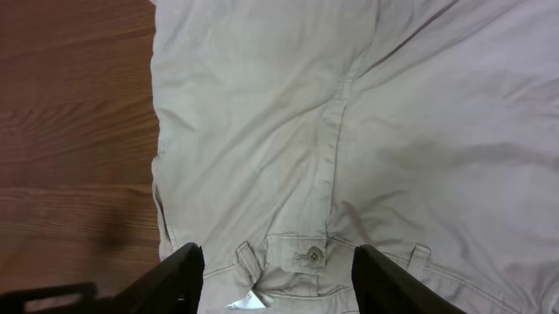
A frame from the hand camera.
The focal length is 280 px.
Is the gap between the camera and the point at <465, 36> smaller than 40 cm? Yes.
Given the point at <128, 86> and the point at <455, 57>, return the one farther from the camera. The point at <128, 86>.
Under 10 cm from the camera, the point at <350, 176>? No.
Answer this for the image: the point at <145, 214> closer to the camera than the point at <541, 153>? No.
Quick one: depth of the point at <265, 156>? About 33.3 cm.
